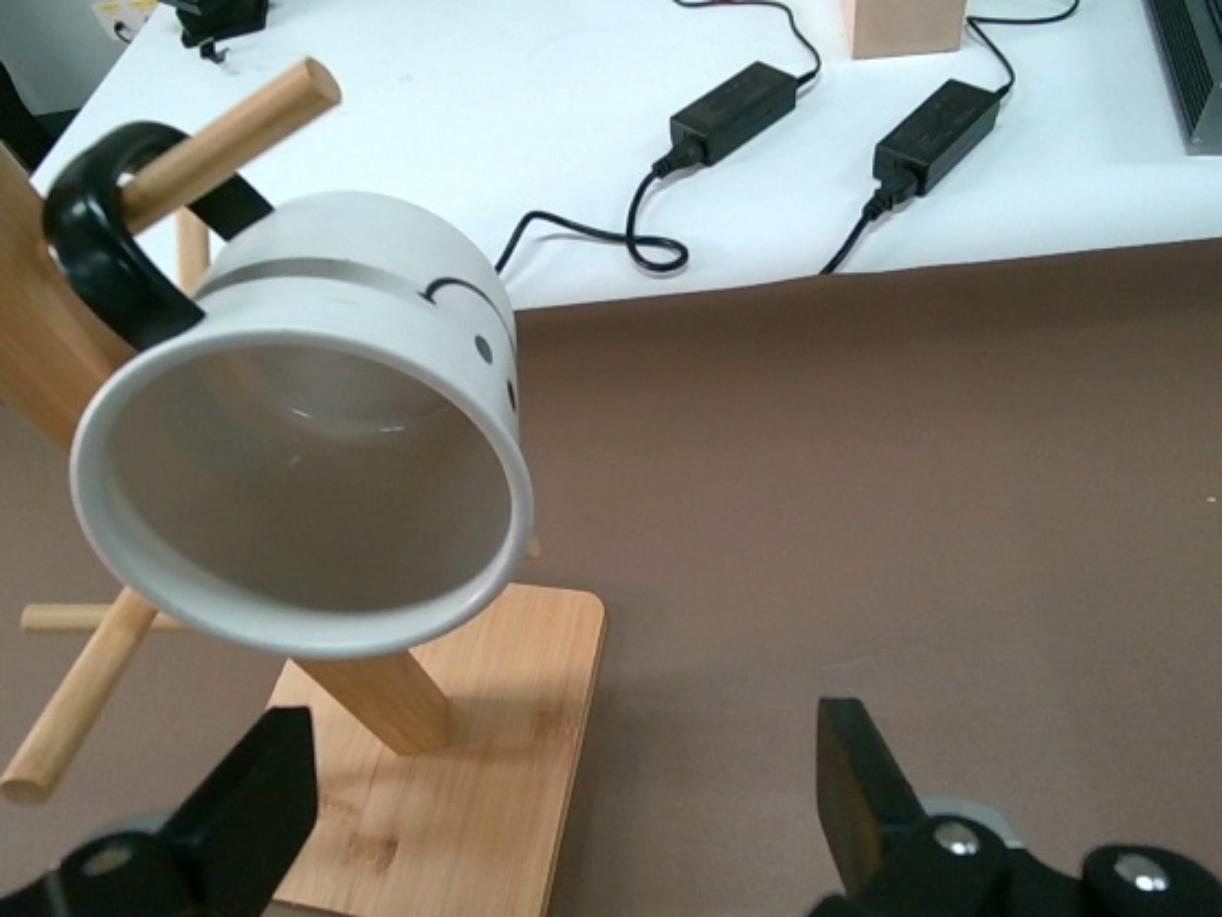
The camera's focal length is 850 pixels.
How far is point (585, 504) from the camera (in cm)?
48.5
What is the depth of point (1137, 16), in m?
0.745
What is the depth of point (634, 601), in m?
0.443
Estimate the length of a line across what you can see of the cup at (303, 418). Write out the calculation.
Physical size ≈ 8.9 cm
Edges: (198, 325), (497, 591)
Size in pixels = √((497 - 198)² + (591 - 325)²) = 400 px
